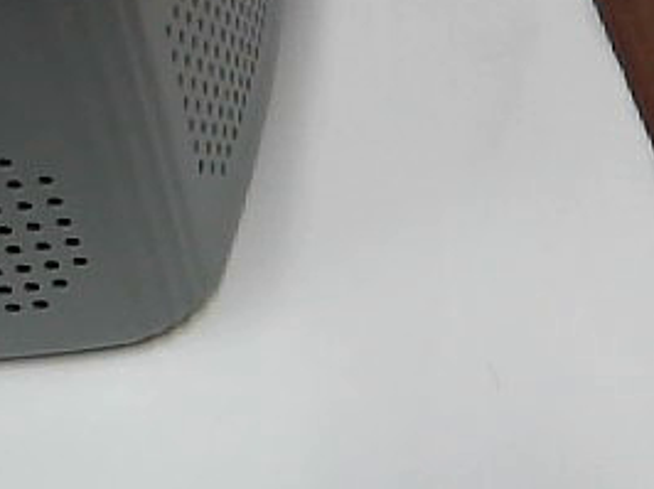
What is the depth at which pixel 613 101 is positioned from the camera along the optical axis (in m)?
0.540

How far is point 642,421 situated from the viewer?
42.5 cm

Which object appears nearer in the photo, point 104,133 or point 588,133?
point 104,133

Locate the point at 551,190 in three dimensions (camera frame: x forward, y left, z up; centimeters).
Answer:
(50.8, -9.3, 2.2)

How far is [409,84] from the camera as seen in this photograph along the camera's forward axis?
0.566 m

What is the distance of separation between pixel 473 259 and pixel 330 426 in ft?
0.314

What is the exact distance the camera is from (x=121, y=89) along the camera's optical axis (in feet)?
1.259

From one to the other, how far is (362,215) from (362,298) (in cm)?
4.6

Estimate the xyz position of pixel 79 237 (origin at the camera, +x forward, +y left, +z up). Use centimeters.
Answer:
(42.0, 8.6, 0.3)

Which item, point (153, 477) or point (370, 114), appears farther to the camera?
point (370, 114)

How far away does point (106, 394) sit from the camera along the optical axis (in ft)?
1.515

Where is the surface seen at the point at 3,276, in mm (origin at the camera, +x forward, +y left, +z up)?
(433, 116, -11)

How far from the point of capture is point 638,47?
1.835ft

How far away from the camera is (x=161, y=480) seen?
1.416 feet

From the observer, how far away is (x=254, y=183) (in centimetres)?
53.2

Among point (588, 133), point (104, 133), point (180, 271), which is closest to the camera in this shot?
point (104, 133)

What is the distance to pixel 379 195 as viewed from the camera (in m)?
0.518

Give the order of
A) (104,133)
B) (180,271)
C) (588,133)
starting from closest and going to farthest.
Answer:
(104,133), (180,271), (588,133)

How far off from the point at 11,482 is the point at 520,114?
0.268 meters

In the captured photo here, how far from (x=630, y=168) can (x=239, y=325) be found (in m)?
0.176

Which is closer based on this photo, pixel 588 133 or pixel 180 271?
pixel 180 271

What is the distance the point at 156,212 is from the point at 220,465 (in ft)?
0.308

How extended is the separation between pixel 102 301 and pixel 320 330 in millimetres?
85
